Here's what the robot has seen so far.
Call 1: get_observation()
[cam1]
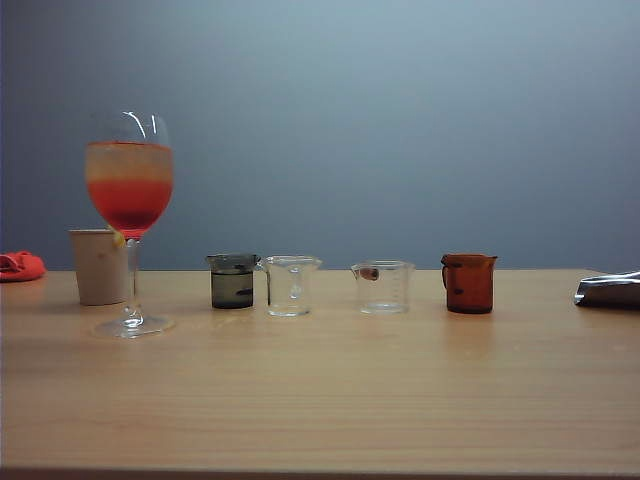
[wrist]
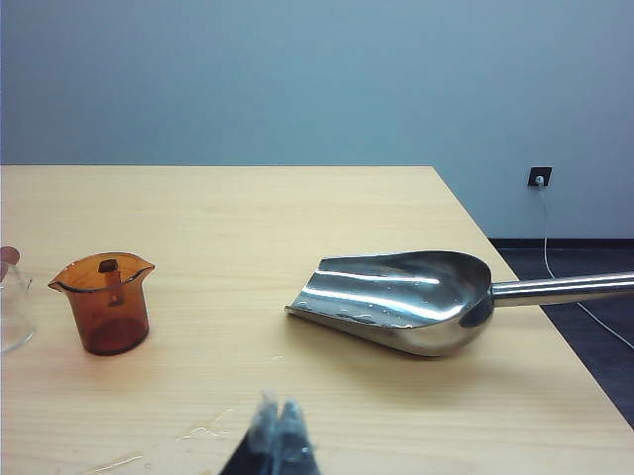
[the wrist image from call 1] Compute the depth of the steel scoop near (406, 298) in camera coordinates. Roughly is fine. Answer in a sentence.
The camera sees the steel scoop near (406, 298) at a depth of 400 mm.

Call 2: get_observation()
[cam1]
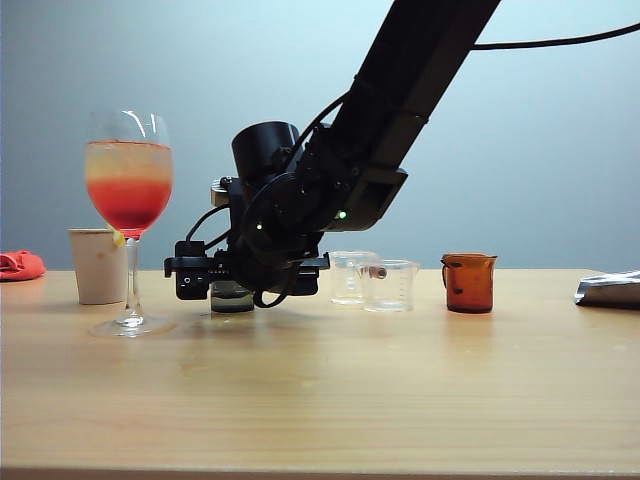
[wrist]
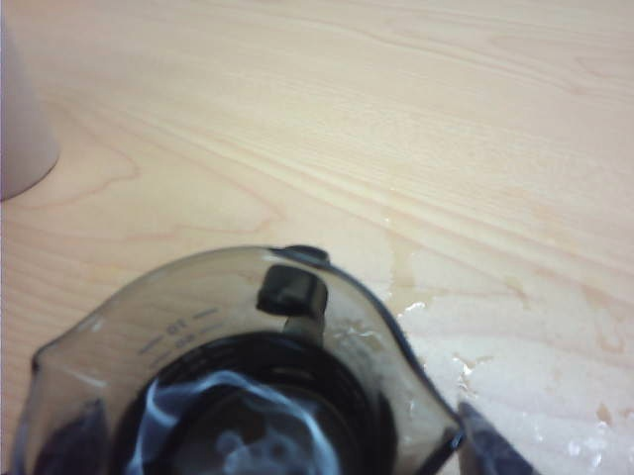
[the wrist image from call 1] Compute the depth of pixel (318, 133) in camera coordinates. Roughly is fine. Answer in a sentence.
The camera's distance to pixel (318, 133) comes out to 1658 mm.

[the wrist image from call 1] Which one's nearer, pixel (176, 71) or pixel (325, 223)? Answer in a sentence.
Between pixel (176, 71) and pixel (325, 223), the one more in the foreground is pixel (325, 223).

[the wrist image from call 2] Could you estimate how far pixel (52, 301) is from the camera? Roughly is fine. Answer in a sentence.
The depth of pixel (52, 301) is 156 mm.

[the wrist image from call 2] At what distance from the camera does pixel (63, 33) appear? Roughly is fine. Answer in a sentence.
Pixel (63, 33) is at a depth of 302 mm.

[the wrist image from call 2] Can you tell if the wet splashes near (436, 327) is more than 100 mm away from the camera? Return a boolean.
True

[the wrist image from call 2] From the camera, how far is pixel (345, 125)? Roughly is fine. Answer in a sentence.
The camera's distance to pixel (345, 125) comes out to 218 mm.

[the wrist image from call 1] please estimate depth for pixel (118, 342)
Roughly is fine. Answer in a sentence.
From the look of it, pixel (118, 342) is 343 mm from the camera.

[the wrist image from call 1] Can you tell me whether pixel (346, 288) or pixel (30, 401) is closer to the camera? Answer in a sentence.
In the comparison between pixel (346, 288) and pixel (30, 401), the closer to the camera is pixel (30, 401).

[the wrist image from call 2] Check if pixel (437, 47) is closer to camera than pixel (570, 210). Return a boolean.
False

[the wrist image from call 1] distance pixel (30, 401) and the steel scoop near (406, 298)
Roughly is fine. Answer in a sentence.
Measured point to point, pixel (30, 401) and the steel scoop near (406, 298) are 295 mm apart.

